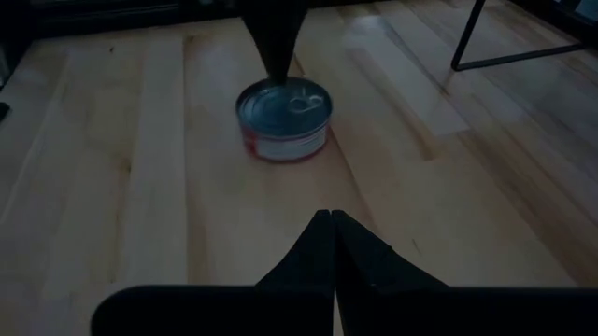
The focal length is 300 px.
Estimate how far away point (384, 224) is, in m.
0.227
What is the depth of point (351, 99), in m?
0.325
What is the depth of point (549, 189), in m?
0.248
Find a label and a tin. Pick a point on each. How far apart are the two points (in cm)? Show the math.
Label: pixel (281, 150), depth: about 25.6 cm
Tin: pixel (283, 112), depth: about 25.9 cm
Difference across the image: about 3.3 cm
Depth difference = 25.9 - 25.6 = 0.3 cm
Total distance = sqrt(difference across the image^2 + depth difference^2) = sqrt(3.3^2 + 0.3^2) = 3.3 cm
